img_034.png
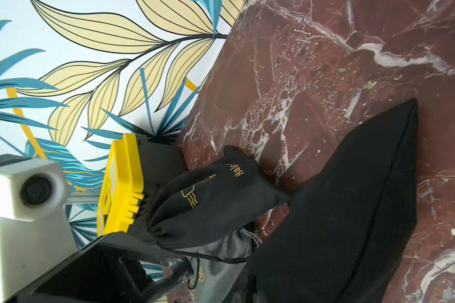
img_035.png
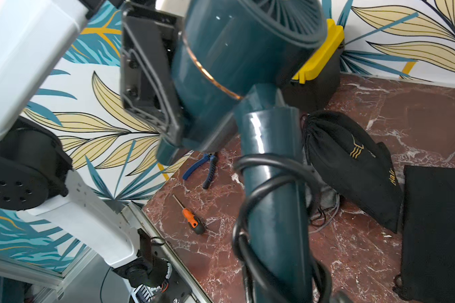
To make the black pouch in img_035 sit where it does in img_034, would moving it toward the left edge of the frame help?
Yes
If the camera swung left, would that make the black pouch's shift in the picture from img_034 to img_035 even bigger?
Yes
